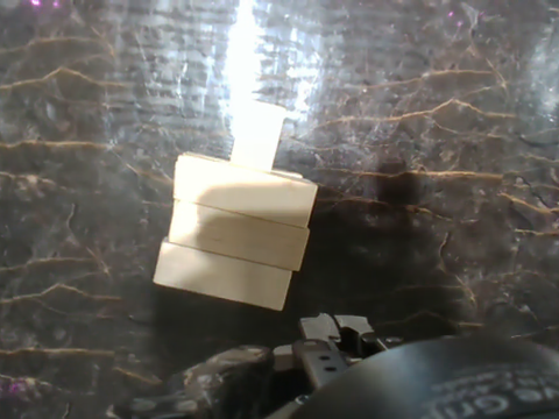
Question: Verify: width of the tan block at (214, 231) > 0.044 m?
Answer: no

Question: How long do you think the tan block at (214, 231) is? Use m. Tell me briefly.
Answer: 0.075 m.

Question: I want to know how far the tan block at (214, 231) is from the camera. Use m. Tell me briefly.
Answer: 0.292 m.

